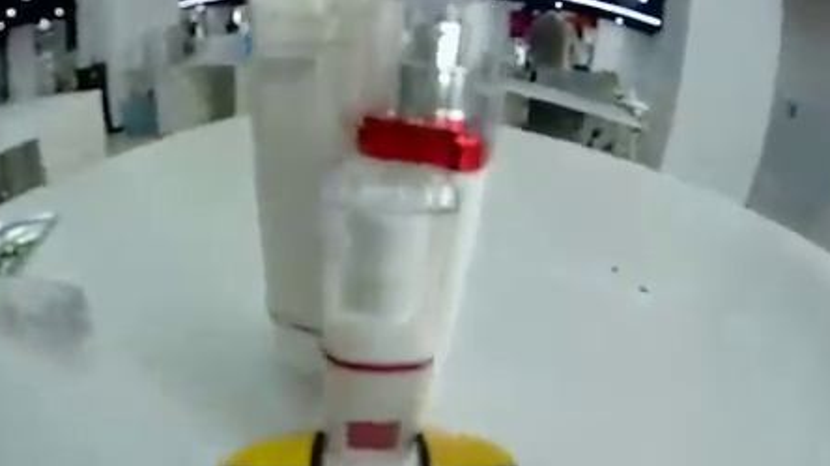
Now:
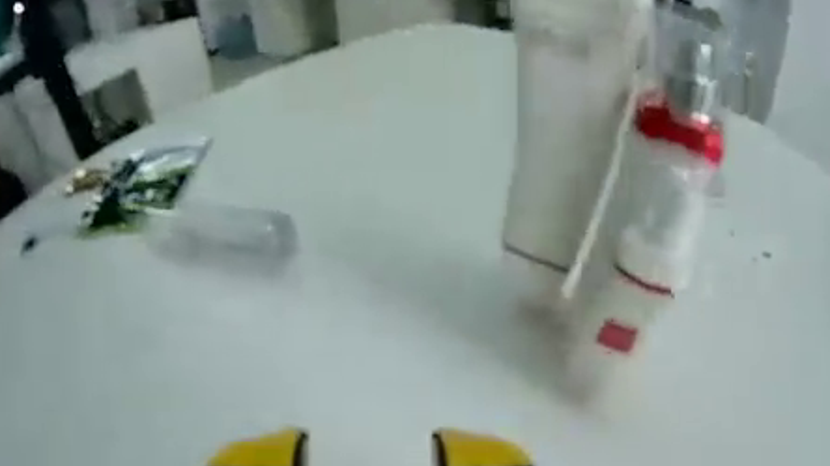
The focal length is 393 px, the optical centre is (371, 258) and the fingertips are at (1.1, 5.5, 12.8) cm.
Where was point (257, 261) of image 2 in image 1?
[57, 337]
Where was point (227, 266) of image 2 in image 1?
[34, 341]
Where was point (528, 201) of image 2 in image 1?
[276, 256]
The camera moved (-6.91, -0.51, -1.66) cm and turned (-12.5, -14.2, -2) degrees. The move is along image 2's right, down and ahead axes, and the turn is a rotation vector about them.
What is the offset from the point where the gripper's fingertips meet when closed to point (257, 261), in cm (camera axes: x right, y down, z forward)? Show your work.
Match in image 1: (57, 337)
Lens distortion: too large to triangulate
Depth ≈ 25.3 cm
Right of the camera ≈ -7.6 cm
Down from the camera ≈ 0.1 cm
From the fingertips = (right, down, depth) - fingertips = (-7.6, 0.1, 25.3) - (1.1, 5.5, 12.8) = (-8.7, -5.4, 12.5) cm
Between the fingers? no
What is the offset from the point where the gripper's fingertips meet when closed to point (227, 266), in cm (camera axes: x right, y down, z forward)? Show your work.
Match in image 1: (34, 341)
Lens distortion: too large to triangulate
Depth ≈ 25.1 cm
Right of the camera ≈ -9.7 cm
Down from the camera ≈ 0.5 cm
From the fingertips = (right, down, depth) - fingertips = (-9.7, 0.5, 25.1) - (1.1, 5.5, 12.8) = (-10.8, -5.0, 12.3) cm
Between the fingers? no
